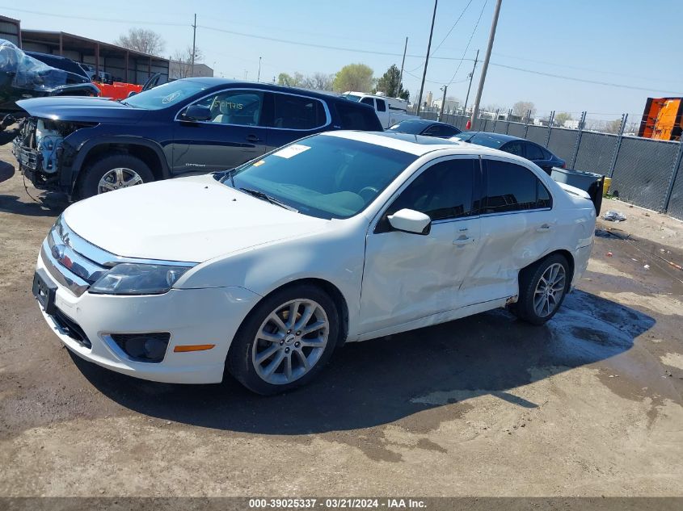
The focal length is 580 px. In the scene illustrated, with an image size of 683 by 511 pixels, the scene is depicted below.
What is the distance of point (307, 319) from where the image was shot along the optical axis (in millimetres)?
3699

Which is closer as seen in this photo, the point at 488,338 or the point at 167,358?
the point at 167,358

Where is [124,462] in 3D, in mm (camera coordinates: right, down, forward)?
(-1107, 1058, 2934)

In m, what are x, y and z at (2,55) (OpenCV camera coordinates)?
(-7.76, -4.58, 13.16)

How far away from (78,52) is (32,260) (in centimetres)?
5213

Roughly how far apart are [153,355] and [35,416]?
2.41 ft

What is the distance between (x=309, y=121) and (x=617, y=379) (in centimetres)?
526

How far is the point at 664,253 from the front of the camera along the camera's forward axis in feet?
36.2

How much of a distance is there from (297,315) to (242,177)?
1.60 m

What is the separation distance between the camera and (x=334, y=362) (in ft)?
14.4

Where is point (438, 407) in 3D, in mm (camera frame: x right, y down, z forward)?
(669, 1049, 3975)

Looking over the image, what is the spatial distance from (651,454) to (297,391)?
2388 millimetres

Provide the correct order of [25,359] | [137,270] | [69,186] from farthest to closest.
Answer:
[69,186]
[25,359]
[137,270]

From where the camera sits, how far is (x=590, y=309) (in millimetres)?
6672

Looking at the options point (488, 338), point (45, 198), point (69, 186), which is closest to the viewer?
point (488, 338)

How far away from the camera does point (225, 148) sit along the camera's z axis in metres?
7.49

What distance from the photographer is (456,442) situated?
11.7 feet

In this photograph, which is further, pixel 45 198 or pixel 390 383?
pixel 45 198

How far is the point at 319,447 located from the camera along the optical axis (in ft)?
10.8

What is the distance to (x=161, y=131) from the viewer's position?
703cm

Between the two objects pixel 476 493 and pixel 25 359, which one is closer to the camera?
pixel 476 493

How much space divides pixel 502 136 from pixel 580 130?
6.69 meters

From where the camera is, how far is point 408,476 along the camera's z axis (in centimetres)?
315
